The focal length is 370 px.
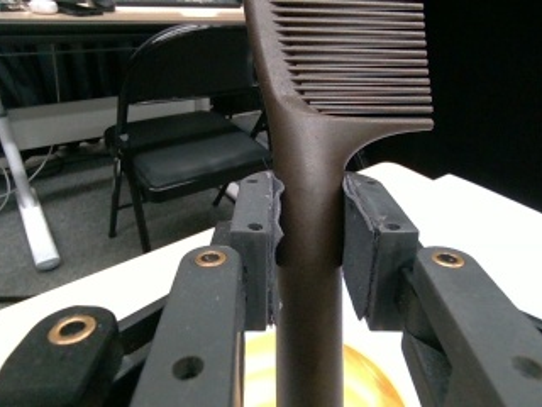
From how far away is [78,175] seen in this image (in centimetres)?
167.9

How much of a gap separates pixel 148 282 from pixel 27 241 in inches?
47.42

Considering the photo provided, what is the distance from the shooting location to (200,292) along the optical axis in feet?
0.213

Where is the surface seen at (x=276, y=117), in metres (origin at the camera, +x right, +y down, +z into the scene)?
(0.002, -0.024, 0.103)

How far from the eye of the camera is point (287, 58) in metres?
0.105

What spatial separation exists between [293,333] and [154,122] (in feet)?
3.765

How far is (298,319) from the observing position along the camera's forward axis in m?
0.101

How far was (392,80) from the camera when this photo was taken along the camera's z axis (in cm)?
10.7

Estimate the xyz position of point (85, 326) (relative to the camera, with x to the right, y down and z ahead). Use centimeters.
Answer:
(-3.1, 2.1, 6.3)

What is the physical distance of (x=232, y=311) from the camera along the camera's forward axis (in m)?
0.060

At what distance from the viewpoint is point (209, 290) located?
65mm

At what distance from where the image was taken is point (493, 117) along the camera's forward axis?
98.2 centimetres

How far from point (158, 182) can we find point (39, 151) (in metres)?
1.053

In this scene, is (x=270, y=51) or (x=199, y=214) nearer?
(x=270, y=51)

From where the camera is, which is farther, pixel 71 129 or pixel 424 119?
pixel 71 129

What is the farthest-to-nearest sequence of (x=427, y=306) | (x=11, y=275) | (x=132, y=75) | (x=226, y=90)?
(x=11, y=275)
(x=226, y=90)
(x=132, y=75)
(x=427, y=306)

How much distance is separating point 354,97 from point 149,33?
929 mm

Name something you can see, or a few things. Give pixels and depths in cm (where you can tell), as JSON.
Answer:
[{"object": "cream round pot", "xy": [365, 377]}, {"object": "dark brown comb", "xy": [309, 170], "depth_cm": 10.0}]
